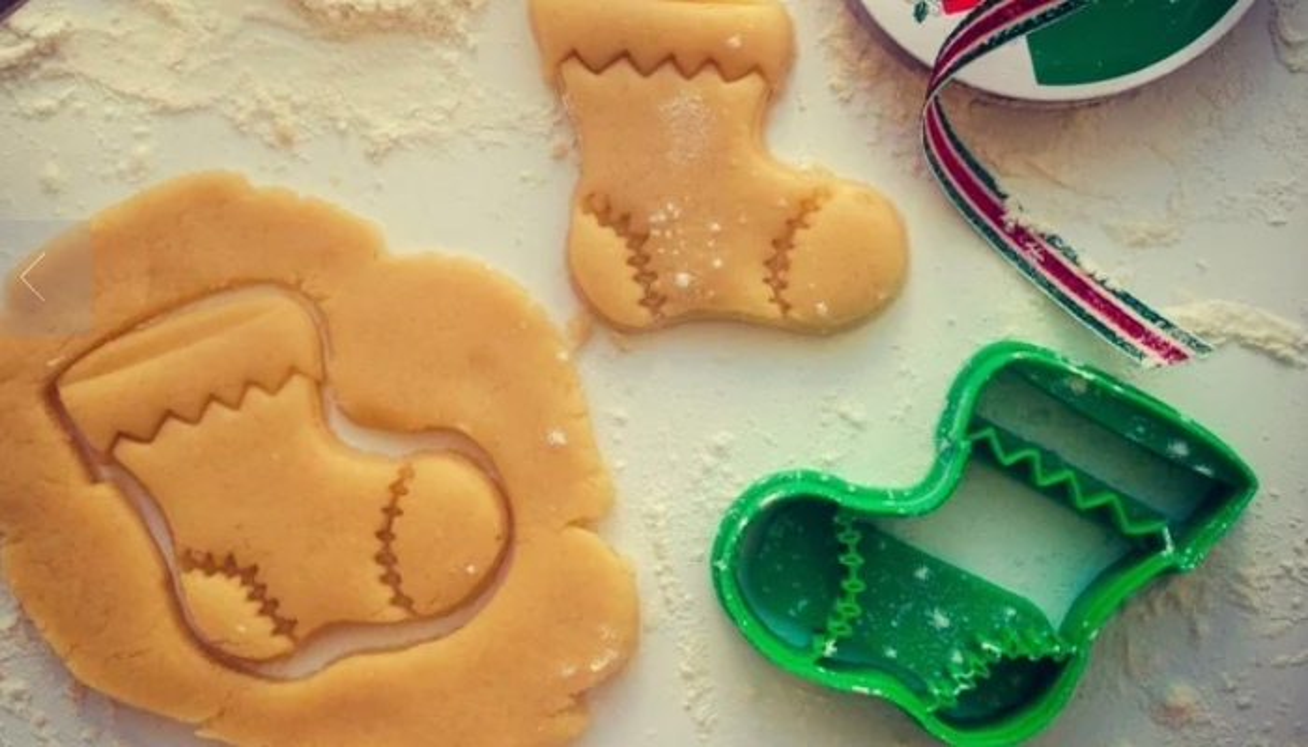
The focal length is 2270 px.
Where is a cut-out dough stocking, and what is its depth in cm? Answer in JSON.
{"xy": [279, 482], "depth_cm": 40.2}
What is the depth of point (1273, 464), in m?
0.413
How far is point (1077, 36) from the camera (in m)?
0.403
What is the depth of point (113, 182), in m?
0.411
